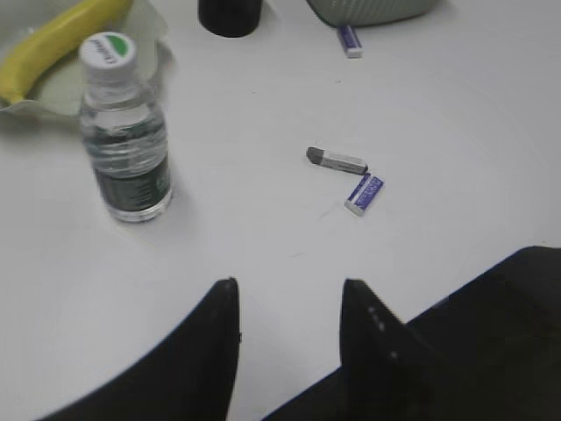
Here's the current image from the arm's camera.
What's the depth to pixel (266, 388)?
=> about 32.9 cm
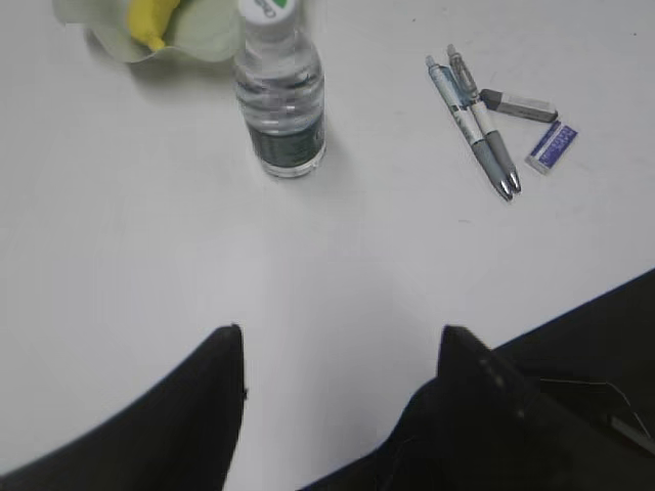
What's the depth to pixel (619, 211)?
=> about 40.4 cm
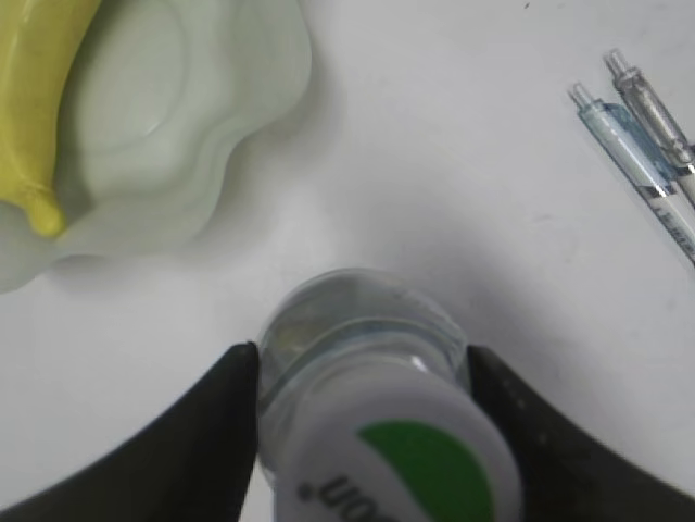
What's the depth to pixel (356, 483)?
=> about 8.5 cm
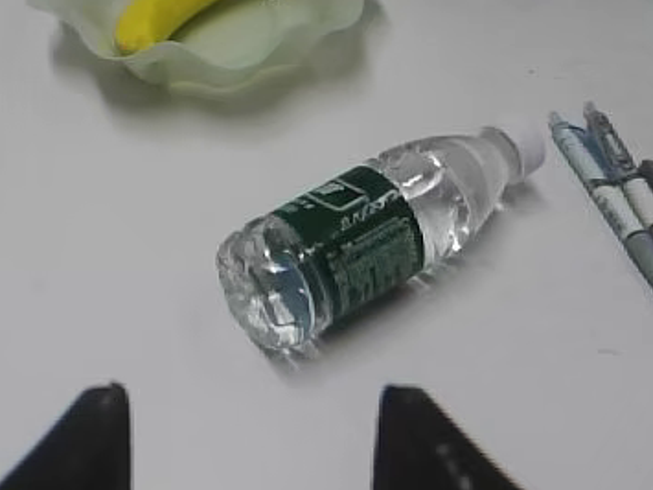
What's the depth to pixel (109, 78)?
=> about 54.2 cm
